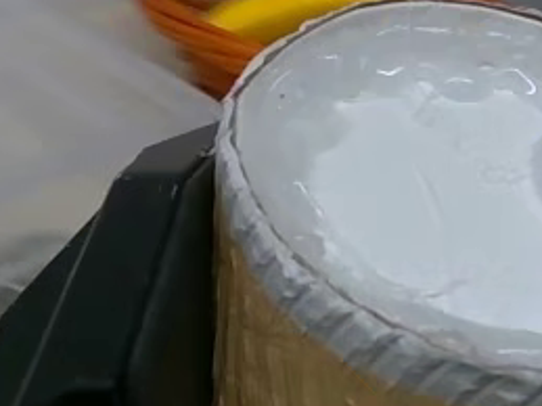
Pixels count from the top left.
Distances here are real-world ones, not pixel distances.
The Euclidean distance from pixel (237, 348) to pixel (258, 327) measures 0.2 in.
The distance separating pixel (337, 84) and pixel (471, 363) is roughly 1.3 in.
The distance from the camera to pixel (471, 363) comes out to 2.5 in.
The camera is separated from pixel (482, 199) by 3.1 in.
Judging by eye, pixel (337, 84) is 3.4 in from the camera.
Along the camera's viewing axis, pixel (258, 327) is 3.0 in out.
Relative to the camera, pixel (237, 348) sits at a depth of 3.2 in.
